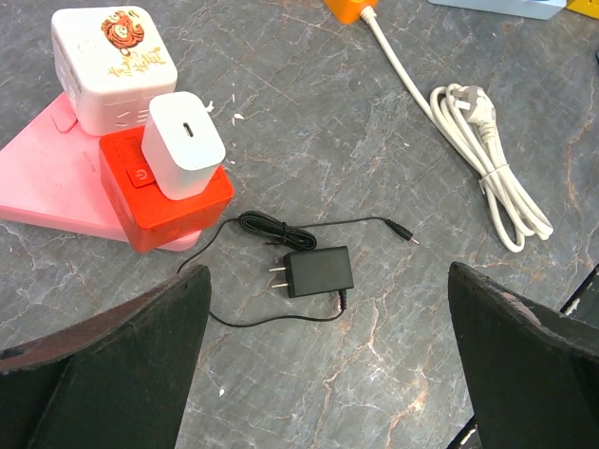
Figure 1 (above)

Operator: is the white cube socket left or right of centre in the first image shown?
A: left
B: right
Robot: A: left
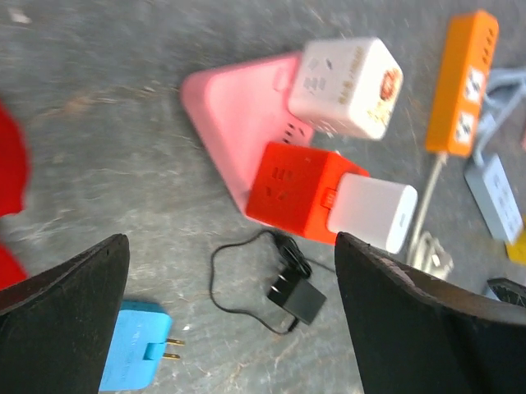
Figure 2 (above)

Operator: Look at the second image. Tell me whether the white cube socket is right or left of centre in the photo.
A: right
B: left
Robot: A: right
